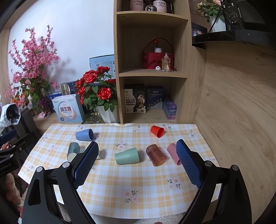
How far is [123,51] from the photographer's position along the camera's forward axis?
0.732 meters

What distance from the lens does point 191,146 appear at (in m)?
0.547

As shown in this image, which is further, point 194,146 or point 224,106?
point 194,146

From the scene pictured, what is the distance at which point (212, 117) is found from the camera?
512mm

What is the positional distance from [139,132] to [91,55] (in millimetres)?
805

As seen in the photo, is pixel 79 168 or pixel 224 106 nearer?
pixel 79 168

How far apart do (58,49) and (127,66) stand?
803 millimetres

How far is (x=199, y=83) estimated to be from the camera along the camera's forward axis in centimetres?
58.4

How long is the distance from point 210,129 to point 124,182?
558mm

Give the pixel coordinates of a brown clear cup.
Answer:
(156, 155)

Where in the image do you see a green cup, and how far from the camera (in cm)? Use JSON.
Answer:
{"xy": [127, 156], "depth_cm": 45.2}

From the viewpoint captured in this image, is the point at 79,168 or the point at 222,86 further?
the point at 222,86

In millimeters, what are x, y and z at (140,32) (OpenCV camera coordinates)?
(40, -678, 693)

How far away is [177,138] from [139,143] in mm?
241

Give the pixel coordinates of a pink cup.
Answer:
[173,153]

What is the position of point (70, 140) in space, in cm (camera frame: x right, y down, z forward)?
(-43.7, 17.1, 60.6)

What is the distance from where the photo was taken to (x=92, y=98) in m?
0.584

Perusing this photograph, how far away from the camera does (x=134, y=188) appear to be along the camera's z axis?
1.191ft

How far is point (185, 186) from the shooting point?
0.349 m

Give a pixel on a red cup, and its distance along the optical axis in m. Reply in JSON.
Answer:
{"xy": [157, 131], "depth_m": 0.606}

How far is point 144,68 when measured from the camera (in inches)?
29.84
